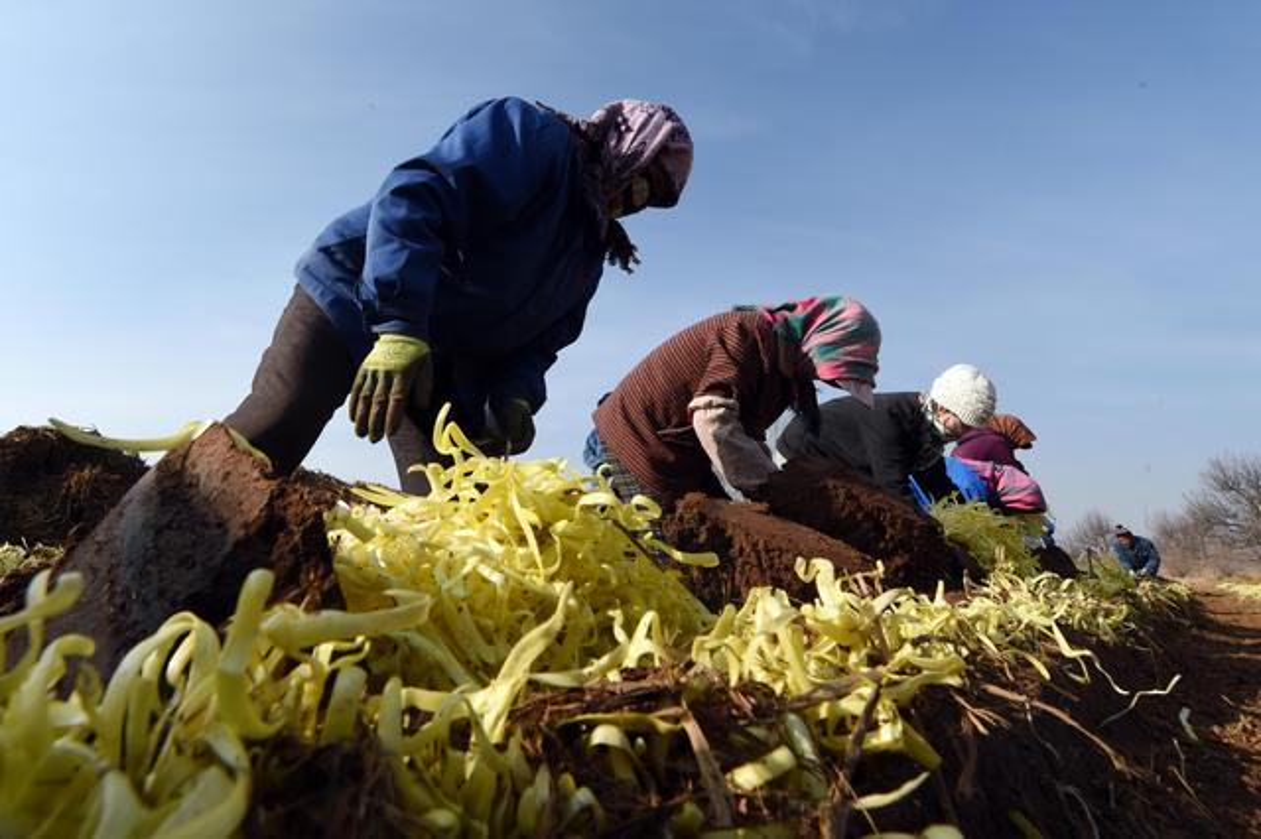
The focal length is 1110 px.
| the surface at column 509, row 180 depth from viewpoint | 8.1 feet |
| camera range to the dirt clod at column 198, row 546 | 4.2 feet |
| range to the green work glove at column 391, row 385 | 7.5 feet |
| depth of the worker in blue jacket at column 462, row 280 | 8.4 feet |
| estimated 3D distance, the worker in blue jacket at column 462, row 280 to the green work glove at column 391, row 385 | 1.3 feet |
